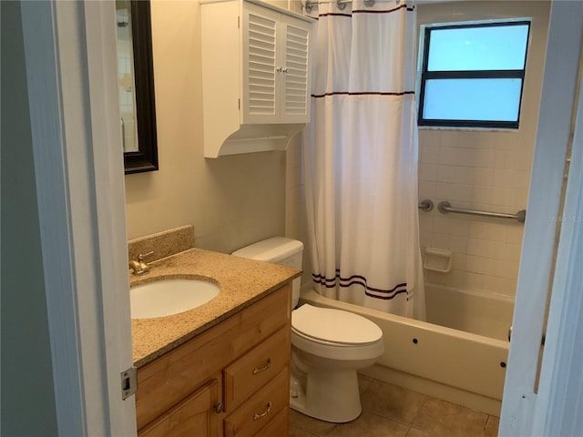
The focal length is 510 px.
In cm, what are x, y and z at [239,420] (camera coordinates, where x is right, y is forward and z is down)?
(-18, 174, 68)

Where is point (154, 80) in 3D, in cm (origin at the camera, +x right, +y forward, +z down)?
(-50, 189, -51)

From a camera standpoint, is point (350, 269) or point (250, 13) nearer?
point (250, 13)

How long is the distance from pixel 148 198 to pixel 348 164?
3.77ft

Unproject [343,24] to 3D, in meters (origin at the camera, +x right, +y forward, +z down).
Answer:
(0.27, 2.62, -0.99)

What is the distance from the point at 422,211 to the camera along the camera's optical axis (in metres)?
3.36

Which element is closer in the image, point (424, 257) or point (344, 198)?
point (344, 198)

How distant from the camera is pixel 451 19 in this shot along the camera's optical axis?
301 centimetres

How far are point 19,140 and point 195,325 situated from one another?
744 mm

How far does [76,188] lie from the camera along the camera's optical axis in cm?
83

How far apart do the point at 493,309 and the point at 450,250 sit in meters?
0.44

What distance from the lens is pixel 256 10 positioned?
2066mm

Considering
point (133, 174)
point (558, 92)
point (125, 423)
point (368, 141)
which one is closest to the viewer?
point (558, 92)

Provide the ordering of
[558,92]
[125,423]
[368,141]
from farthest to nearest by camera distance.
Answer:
[368,141] > [125,423] > [558,92]

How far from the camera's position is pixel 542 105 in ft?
2.12

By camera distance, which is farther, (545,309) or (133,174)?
(133,174)

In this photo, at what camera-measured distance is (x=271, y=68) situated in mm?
2207

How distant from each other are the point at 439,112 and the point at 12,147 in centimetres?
283

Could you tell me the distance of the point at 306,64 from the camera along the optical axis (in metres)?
2.44

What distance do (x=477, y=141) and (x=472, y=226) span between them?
1.72 ft

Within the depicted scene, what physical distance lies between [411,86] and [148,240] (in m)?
1.47

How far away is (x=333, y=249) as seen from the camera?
9.36 feet

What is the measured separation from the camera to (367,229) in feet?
9.02
